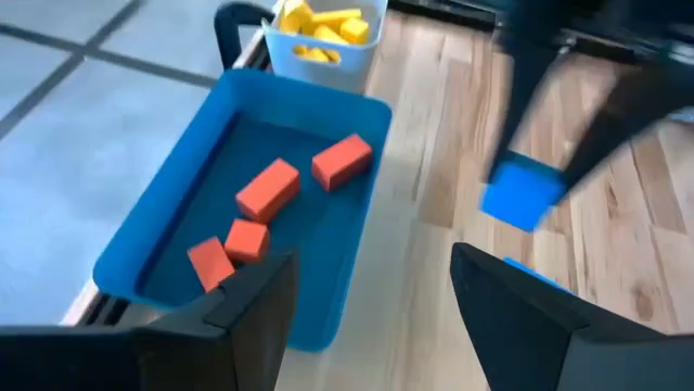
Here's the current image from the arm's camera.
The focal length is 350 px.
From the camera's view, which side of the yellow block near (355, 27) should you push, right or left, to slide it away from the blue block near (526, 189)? right
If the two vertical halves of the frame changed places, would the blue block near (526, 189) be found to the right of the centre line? no
